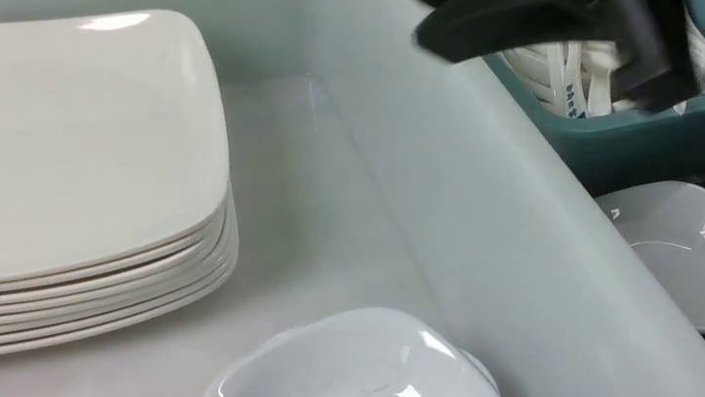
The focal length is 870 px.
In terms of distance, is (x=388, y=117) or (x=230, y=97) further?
(x=230, y=97)

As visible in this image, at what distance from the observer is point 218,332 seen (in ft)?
1.663

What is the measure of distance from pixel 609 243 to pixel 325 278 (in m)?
0.223

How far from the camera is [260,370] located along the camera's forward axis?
0.410 metres

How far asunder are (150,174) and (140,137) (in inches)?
1.52

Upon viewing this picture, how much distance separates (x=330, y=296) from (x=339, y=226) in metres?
0.063

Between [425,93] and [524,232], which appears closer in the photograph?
[524,232]

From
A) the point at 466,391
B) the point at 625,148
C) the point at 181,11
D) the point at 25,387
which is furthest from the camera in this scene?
the point at 181,11

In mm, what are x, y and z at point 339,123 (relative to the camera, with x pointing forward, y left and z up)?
(663, 9, 56)

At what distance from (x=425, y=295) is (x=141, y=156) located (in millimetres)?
187

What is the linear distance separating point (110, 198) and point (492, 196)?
218 millimetres

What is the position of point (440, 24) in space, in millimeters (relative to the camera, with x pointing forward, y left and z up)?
(328, -33, 65)

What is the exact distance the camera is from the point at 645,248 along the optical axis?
55.6 cm

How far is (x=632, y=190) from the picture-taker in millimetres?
570

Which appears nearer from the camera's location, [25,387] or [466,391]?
[466,391]

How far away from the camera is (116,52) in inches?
23.93

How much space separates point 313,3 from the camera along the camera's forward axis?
2.195 ft

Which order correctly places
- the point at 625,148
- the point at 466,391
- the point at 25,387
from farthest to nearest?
the point at 625,148 > the point at 25,387 > the point at 466,391

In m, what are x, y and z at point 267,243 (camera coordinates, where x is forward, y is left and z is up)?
(0.565, 0.053, -0.029)

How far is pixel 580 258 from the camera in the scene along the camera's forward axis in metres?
0.360

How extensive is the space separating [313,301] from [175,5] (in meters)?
0.255

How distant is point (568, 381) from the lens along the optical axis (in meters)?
0.384

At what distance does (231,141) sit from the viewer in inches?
25.38
